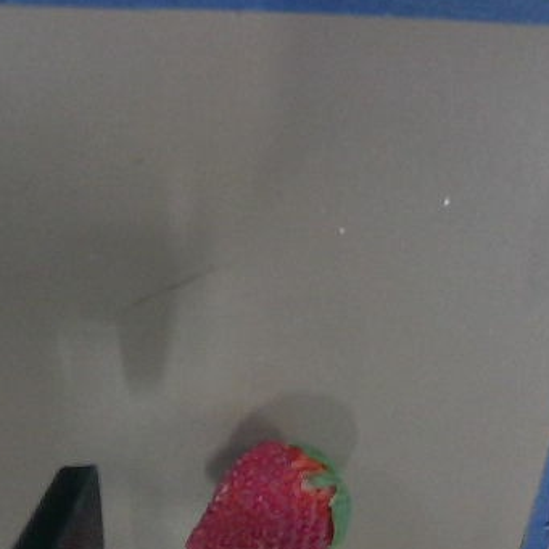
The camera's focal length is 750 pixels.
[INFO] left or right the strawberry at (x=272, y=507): Left.
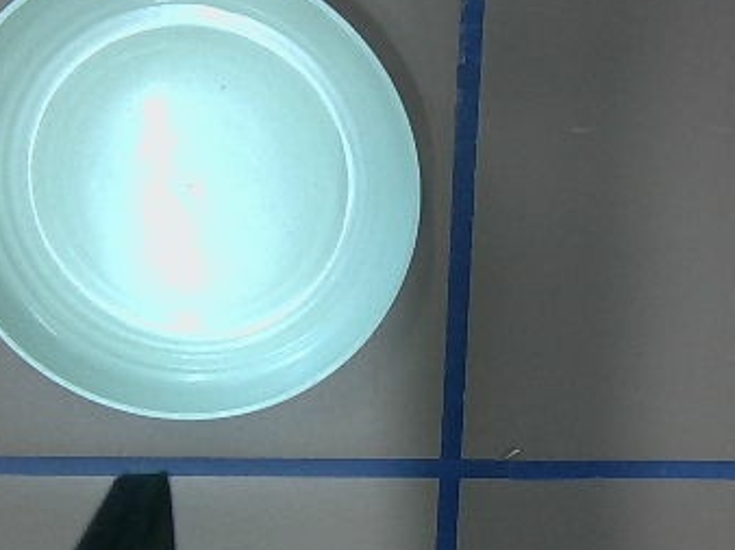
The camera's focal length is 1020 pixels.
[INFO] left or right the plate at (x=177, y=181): Left.
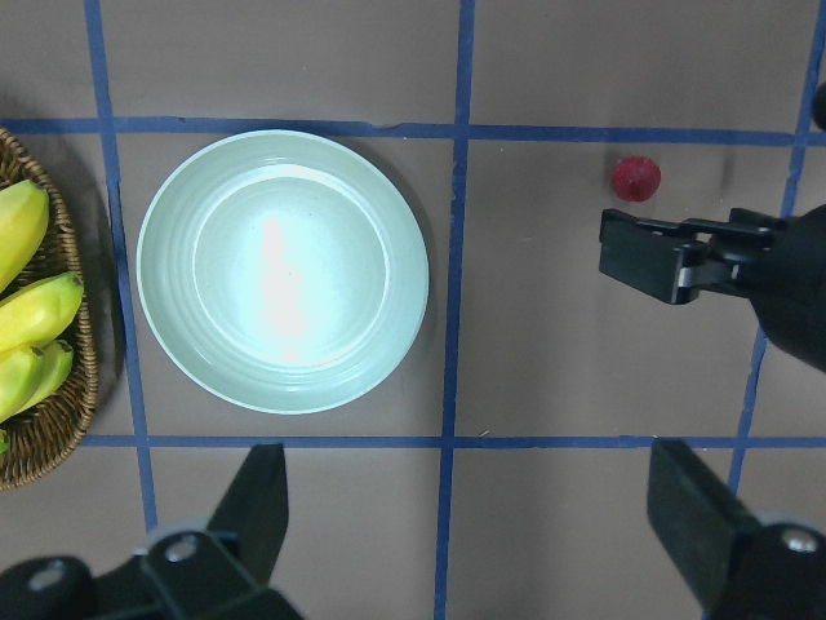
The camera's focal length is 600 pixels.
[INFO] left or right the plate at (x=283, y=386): Left.
